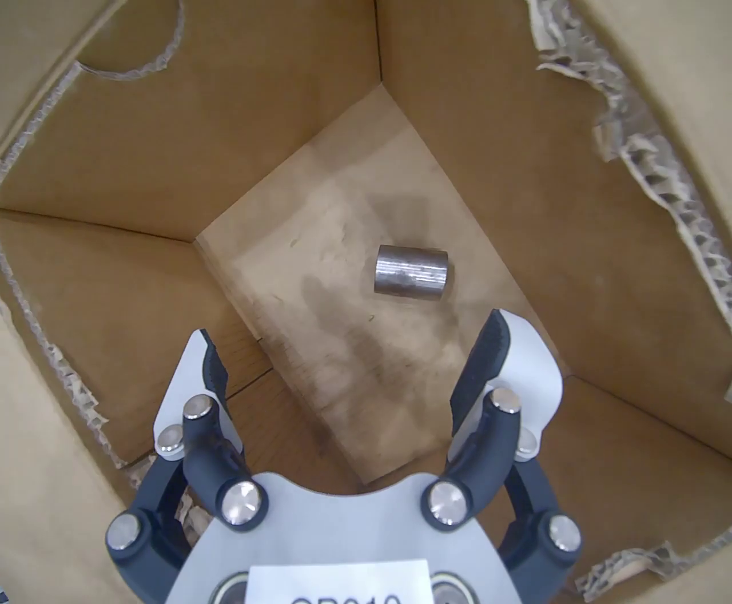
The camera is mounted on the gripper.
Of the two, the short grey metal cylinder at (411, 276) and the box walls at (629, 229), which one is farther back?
short grey metal cylinder
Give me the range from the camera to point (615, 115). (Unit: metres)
0.08
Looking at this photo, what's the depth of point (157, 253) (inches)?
8
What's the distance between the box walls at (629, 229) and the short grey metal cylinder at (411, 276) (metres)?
0.12
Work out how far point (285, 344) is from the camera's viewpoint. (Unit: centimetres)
26
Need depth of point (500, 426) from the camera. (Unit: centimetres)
7
